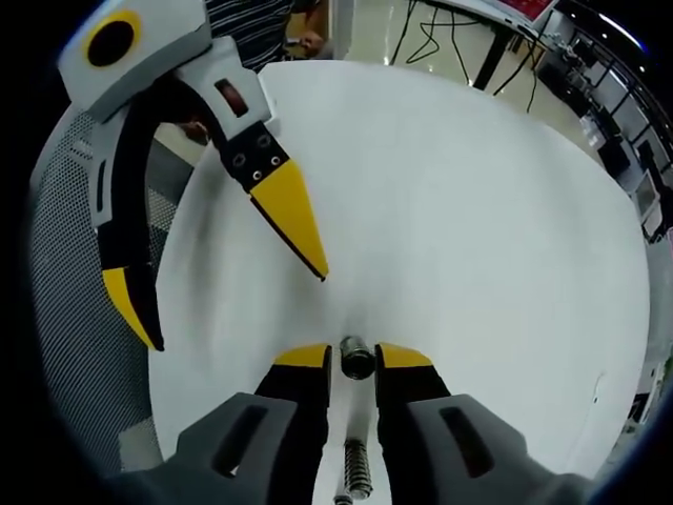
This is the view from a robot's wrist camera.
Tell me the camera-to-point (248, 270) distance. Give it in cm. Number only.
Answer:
15.7
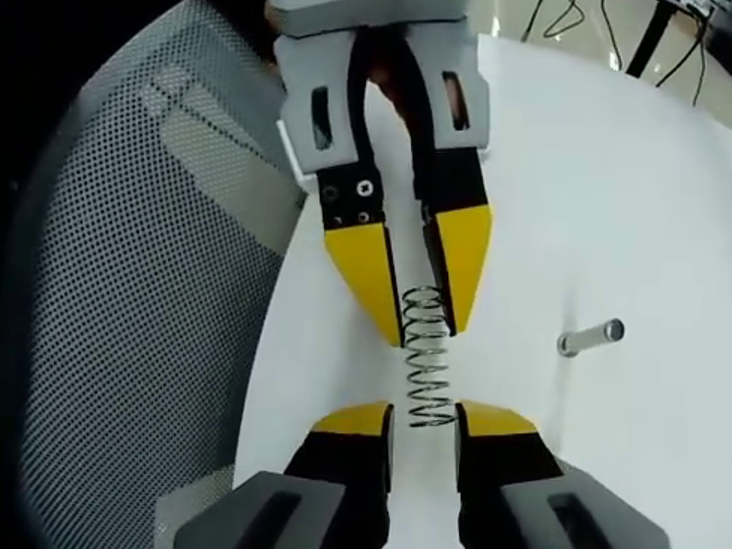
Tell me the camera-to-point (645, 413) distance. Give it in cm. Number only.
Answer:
13.9
